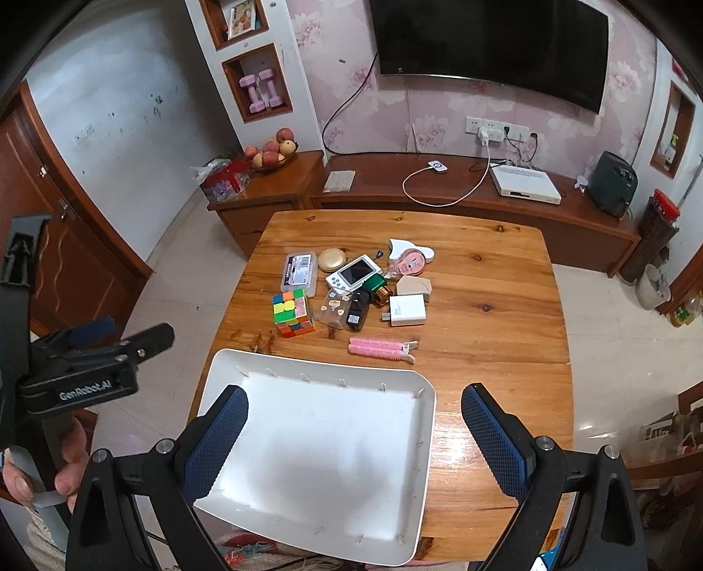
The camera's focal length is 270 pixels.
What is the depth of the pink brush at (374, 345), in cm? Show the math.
Physical size ≈ 9.1 cm
Edges: (349, 342), (409, 351)
Size in the image = √((409 − 349)² + (351 − 342)²) = 61 px
Distance from the camera = focal length × physical size / size in the image = 270 × 9.1 / 61 = 40.3 cm
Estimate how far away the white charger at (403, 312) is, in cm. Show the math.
Physical size ≈ 4.9 cm
Edges: (402, 295), (404, 325)
Size in the image = √((404 − 402)² + (325 − 295)²) = 30 px
Distance from the camera = focal length × physical size / size in the image = 270 × 4.9 / 30 = 44.1 cm
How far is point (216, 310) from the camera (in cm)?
137.0
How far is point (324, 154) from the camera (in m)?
1.249
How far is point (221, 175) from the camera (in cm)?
94.4
